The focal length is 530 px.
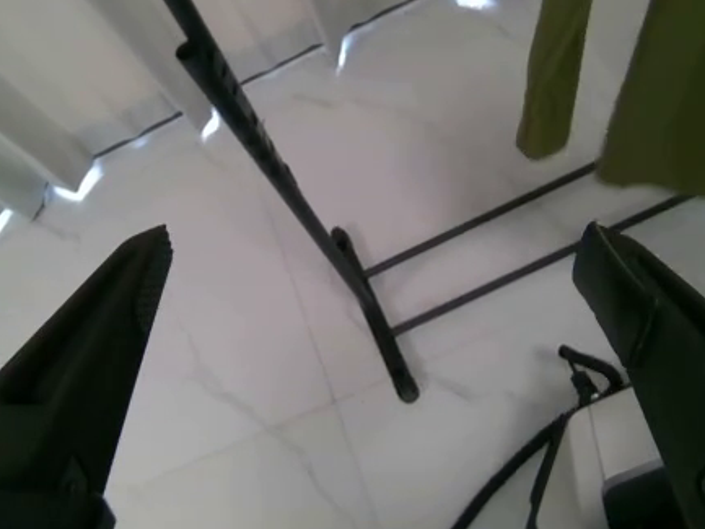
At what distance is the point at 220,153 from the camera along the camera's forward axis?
138.1 cm

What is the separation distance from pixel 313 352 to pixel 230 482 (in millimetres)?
300

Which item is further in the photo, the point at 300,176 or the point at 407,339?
the point at 300,176

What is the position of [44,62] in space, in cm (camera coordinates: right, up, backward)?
(-72.0, 47.3, -119.6)

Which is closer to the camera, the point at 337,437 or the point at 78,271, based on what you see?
the point at 337,437

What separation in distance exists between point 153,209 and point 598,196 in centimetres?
105.2

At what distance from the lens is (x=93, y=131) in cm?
141.2

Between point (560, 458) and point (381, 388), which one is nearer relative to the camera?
point (560, 458)

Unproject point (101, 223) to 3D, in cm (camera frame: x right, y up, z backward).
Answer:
(-66.8, 10.8, -138.2)

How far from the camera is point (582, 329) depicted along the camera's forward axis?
3.291ft

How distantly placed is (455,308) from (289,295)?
359mm

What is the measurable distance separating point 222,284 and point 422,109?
0.64m

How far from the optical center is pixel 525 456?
935mm

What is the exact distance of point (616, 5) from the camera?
4.192 feet

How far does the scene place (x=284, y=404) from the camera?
107.3 cm

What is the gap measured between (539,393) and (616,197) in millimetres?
428

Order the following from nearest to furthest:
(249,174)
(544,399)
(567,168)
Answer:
1. (544,399)
2. (567,168)
3. (249,174)

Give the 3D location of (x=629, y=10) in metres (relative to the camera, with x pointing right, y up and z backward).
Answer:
(0.654, 0.602, -1.263)

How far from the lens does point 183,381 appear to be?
1144mm

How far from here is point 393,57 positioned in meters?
1.37

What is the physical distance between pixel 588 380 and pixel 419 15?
1.01 meters

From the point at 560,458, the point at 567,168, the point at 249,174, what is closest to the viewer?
the point at 560,458

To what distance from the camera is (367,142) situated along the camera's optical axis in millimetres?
1289
